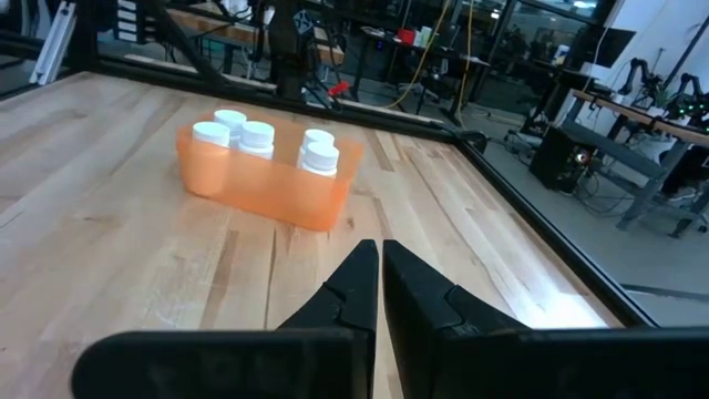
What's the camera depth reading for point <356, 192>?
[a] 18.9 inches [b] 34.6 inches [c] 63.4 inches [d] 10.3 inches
[a]
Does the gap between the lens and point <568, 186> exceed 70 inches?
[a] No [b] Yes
[b]
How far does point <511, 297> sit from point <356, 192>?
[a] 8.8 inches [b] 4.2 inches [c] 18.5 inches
[a]
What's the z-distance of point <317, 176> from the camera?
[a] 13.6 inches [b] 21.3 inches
[a]
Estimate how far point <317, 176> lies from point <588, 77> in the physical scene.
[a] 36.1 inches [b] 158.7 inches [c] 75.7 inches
[b]
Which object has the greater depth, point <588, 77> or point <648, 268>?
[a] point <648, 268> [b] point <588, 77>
[b]
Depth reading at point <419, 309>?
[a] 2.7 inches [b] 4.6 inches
[a]
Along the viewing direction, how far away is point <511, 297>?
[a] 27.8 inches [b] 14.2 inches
[b]
